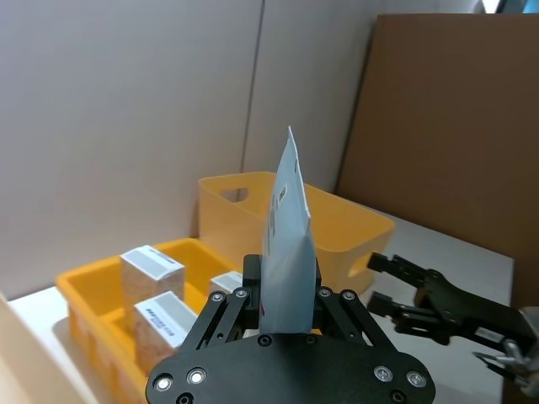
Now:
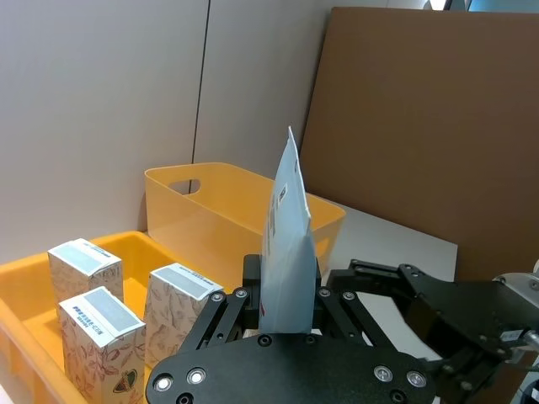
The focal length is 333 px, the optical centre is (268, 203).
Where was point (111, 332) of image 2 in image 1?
[181, 334]
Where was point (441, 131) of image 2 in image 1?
[496, 140]
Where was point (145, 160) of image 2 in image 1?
[199, 170]
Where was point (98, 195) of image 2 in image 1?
[157, 203]
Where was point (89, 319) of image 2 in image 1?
[161, 321]
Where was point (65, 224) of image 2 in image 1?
[128, 230]
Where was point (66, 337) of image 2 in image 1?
[139, 335]
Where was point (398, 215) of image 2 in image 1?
[448, 226]
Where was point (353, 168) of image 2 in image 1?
[399, 177]
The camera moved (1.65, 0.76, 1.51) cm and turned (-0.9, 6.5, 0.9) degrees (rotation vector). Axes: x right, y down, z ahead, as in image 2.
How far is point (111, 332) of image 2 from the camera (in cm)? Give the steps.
In image 1: (181, 334)
Lens distortion: small
Without the rotation = (181, 334) rotated by (0.9, -6.5, -0.9) degrees = (142, 334)
Shift in x = 142 - 111 = 31 px
Pixels from centre = 142 - 268 = -126 px
Depth = (focal length · move right - pixels from centre · move ahead) / shift = (333 · 1.65 - (-126) · 1.51) / 31 = (549.45 - (-190.26)) / 31 = 739.71 / 31 = 23.9 cm
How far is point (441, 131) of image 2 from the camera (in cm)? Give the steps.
In image 1: (496, 140)
Lens distortion: small
Without the rotation = (496, 140) rotated by (0.9, -6.5, -0.9) degrees = (444, 136)
Shift in y = 136 - 131 = 5 px, too small to triangulate
Depth by eye ≈ 79.0 cm
